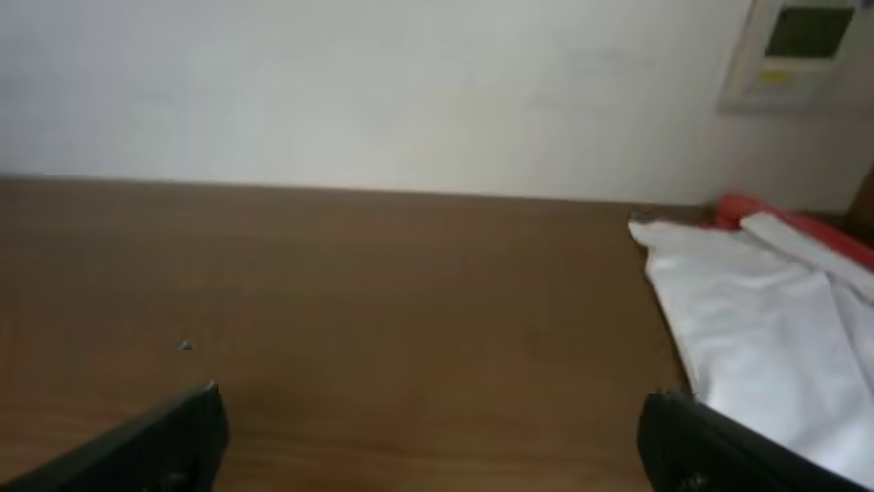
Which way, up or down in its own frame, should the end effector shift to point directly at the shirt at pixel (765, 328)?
The gripper should go down.
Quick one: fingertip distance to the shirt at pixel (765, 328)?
About 398mm straight-line.
